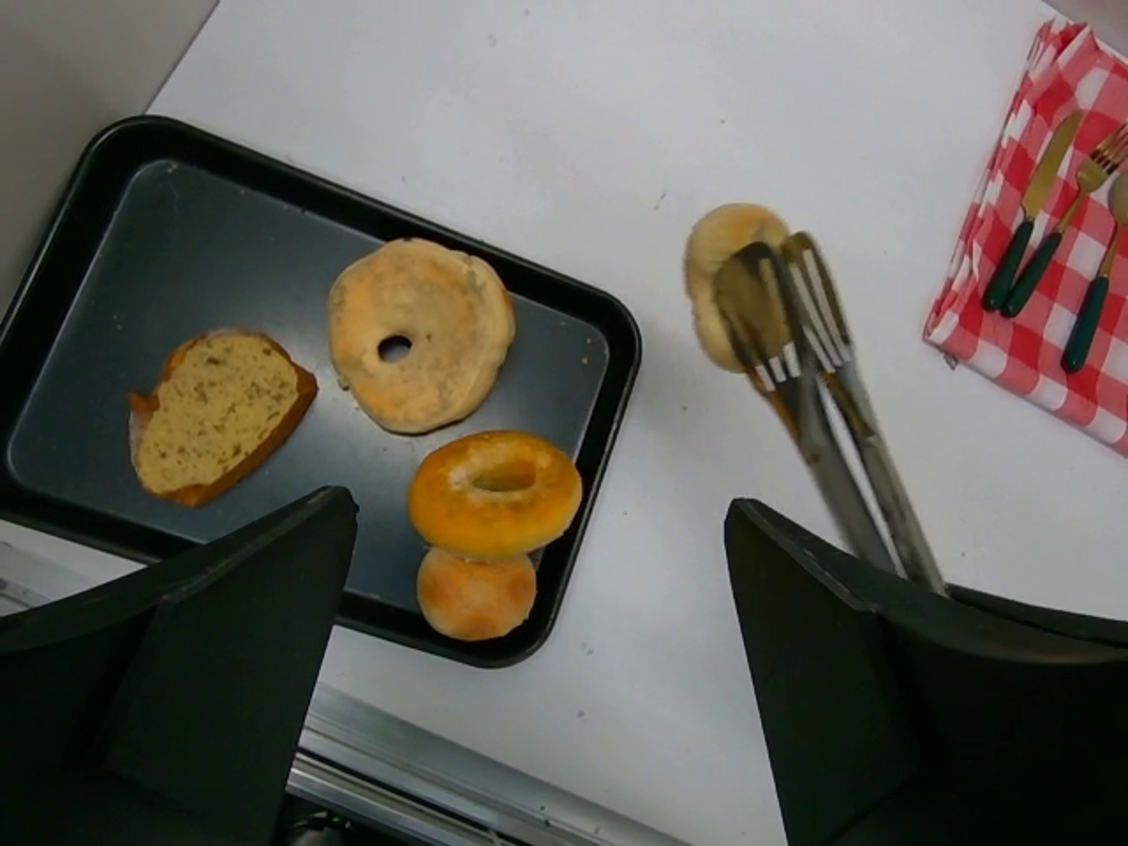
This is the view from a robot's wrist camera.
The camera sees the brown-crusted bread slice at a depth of 15.0 in.
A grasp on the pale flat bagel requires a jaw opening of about 4.2 in.
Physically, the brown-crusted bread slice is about 4.1 in in length.
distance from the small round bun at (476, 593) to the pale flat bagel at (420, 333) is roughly 5.9 in
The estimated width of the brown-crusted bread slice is 2.9 in.
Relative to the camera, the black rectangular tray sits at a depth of 15.6 in.
